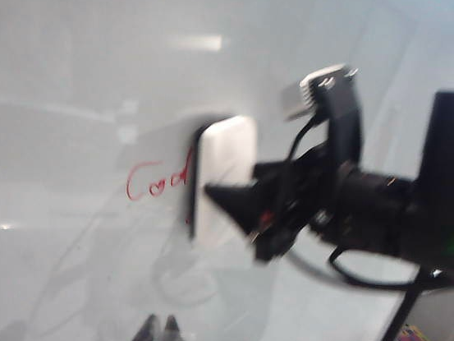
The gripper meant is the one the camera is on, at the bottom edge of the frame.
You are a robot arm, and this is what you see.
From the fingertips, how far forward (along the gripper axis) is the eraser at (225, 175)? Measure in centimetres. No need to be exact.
~25 centimeters.
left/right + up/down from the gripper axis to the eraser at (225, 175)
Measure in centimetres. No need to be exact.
Right by 3 centimeters and down by 9 centimeters.
